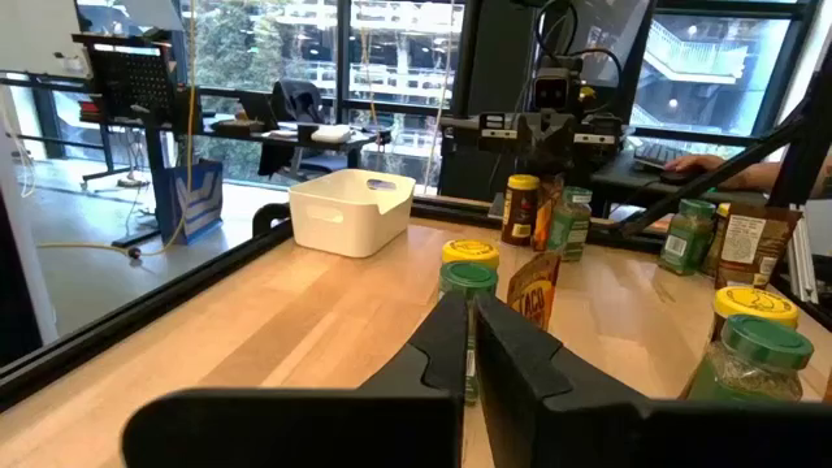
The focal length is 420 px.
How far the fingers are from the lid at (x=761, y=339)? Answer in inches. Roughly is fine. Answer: 10in
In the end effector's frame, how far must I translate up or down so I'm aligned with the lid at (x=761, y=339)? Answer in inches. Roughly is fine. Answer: down 4in
